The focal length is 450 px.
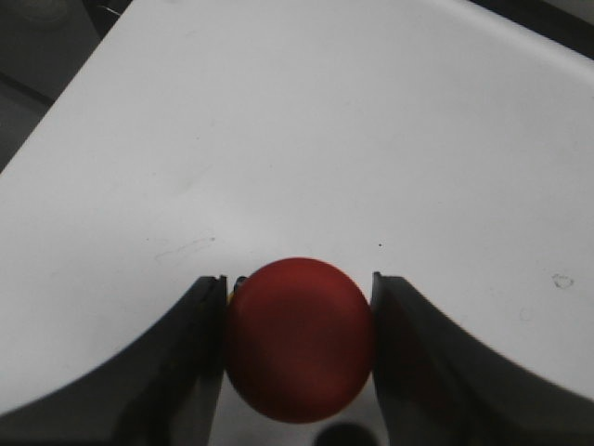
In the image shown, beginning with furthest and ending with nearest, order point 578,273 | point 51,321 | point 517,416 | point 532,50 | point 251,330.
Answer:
point 532,50 → point 578,273 → point 51,321 → point 251,330 → point 517,416

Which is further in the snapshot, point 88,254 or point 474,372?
point 88,254

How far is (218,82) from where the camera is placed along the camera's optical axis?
21.5 centimetres

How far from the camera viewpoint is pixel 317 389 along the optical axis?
0.335 feet

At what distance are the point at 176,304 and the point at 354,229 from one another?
0.11 meters

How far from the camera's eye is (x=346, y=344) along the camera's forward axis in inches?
4.17

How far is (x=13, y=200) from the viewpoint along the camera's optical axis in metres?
0.19

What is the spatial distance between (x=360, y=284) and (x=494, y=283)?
2.32 inches

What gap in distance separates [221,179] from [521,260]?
138mm

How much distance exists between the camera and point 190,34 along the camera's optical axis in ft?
0.72

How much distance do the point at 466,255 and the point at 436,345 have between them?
128 millimetres

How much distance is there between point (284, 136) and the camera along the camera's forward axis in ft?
0.69

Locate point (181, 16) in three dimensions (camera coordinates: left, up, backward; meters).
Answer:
(0.057, 0.091, -0.224)

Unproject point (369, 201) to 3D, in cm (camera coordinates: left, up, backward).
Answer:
(-3.3, 0.1, -20.5)

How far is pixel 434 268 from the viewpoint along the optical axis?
199mm

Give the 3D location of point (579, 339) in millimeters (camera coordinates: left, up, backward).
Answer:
(-120, -58, -196)

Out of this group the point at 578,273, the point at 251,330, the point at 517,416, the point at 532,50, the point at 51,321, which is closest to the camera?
the point at 517,416

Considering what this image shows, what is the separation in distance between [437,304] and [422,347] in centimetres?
11.6

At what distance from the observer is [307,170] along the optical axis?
20.7 cm

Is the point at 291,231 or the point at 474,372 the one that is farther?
the point at 291,231

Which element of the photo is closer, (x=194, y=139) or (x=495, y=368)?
(x=495, y=368)

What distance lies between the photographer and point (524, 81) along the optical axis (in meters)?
0.23

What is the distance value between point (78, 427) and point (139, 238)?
0.452ft
